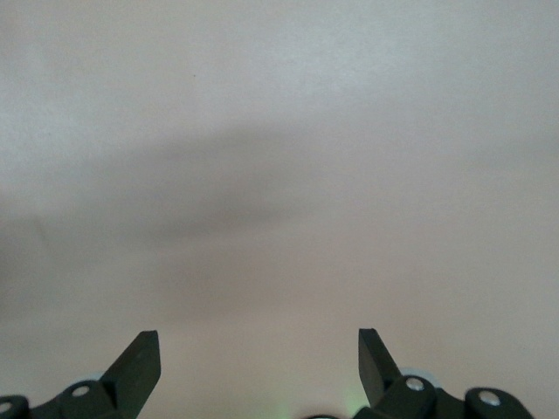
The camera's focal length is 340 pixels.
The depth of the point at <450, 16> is 448 mm.
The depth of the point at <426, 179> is 520 mm.
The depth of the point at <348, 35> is 456 mm.
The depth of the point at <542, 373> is 643 mm.
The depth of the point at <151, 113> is 491 mm.
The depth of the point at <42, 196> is 533 mm.
